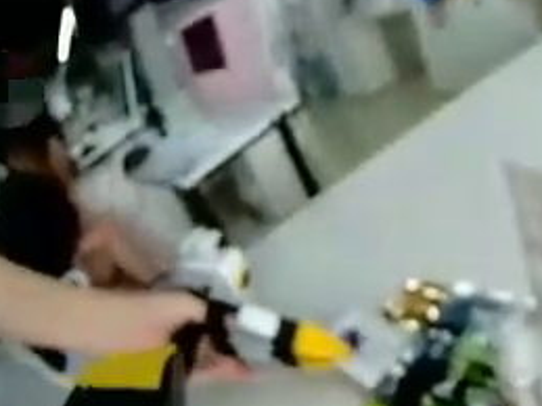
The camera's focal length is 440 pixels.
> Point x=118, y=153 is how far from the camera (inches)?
57.4
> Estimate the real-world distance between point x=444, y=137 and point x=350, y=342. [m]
0.468
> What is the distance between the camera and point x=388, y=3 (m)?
2.956
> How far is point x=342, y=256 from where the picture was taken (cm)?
54.9
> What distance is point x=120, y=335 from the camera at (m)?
0.374
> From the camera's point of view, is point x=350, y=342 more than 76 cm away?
no
